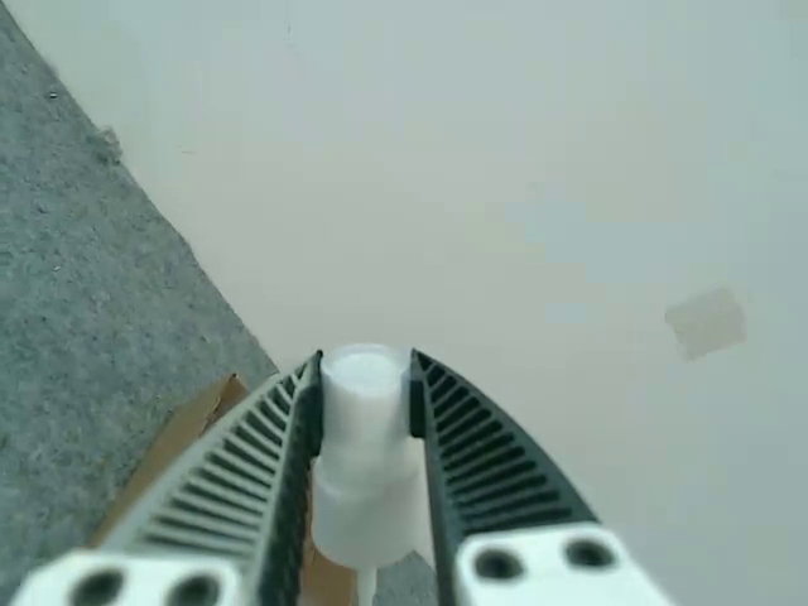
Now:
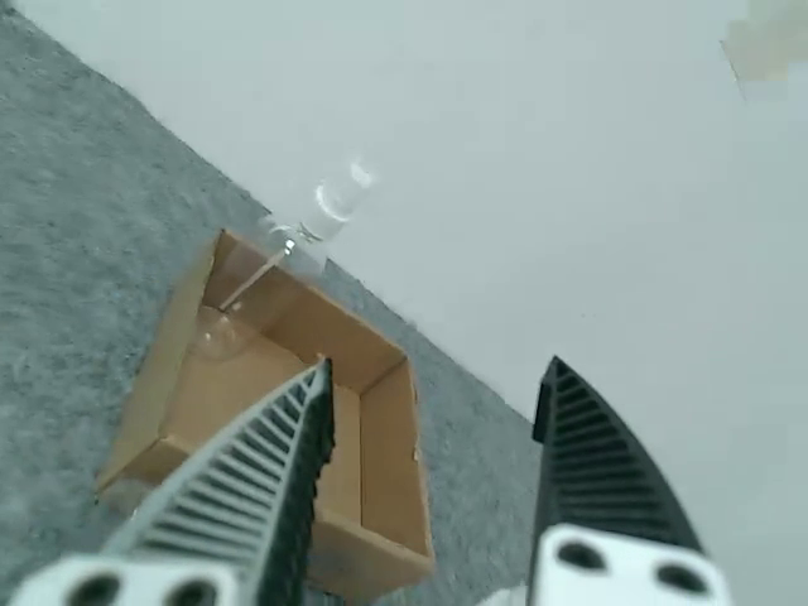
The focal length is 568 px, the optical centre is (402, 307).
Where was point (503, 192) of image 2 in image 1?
hidden
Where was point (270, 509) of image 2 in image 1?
on the gripper
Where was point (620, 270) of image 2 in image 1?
hidden
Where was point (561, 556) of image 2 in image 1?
on the gripper
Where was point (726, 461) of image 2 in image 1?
out of view
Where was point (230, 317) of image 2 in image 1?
hidden
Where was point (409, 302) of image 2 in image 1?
hidden
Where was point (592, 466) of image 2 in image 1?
on the gripper
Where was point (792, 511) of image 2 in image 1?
out of view
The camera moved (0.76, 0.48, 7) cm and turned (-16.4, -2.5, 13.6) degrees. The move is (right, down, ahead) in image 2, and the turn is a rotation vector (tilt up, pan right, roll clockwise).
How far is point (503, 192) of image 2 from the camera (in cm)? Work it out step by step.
Same point in image 1: hidden, so can't triangulate
Depth ≈ 55.8 cm
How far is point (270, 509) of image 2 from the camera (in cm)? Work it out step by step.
Same point in image 1: it moves with the camera, so can't triangulate
Depth ≈ 8.6 cm
